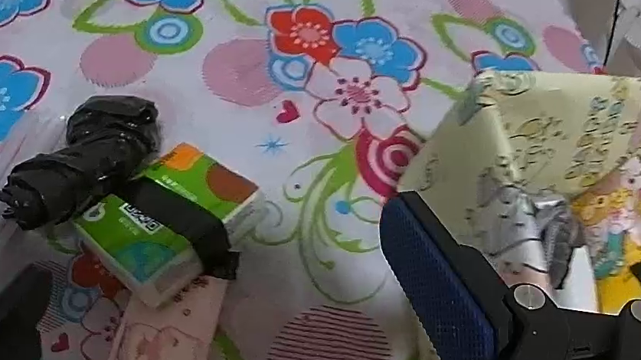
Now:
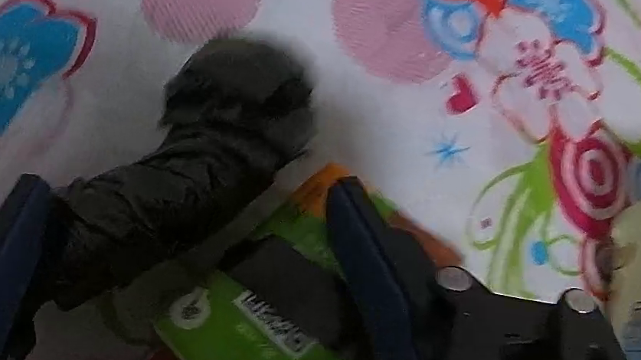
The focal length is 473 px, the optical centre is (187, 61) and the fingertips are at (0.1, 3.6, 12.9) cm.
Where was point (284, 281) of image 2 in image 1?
[153, 202]
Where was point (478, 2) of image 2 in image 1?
[309, 55]
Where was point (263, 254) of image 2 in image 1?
[139, 188]
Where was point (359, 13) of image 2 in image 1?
[220, 66]
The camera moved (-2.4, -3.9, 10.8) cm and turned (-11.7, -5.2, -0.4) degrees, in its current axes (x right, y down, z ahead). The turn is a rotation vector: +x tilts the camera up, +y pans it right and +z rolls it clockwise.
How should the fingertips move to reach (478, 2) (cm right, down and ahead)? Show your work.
Same point in image 1: (309, 55)
Lens distortion: too large to triangulate
Depth ≈ 19.3 cm
Right of the camera ≈ 13.8 cm
Down from the camera ≈ -2.8 cm
From the fingertips = (right, down, depth) − fingertips = (13.8, -2.8, 19.3) − (0.1, 3.6, 12.9) = (13.7, -6.4, 6.4) cm
Would the fingertips close on that exact spot? no
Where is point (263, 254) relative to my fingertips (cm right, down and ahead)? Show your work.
Same point in image 1: (139, 188)
Lens distortion: large, but it has little effect on this depth
Corrected for the turn = (139, 188) rotated by (11.7, 5.2, 0.4) degrees = (183, 88)
Shift in y = 88 − 254 = -166 px
Pixels from centre = 88 − 61 = 27 px
Depth = (focal length × move down − pixels from centre × move ahead) / shift = (473 × (-3.9) − 27 × 10.8) / (-166) = (-1844.7 − 291.6) / (-166) = -2136.3 / (-166) = 12.9 cm
Right of the camera ≈ 2.2 cm
Down from the camera ≈ 5.6 cm
From the fingertips = (right, down, depth) − fingertips = (2.2, 5.6, 12.9) − (0.1, 3.6, 12.9) = (2.1, 2.0, 0.0) cm
Would the fingertips close on that exact spot? no
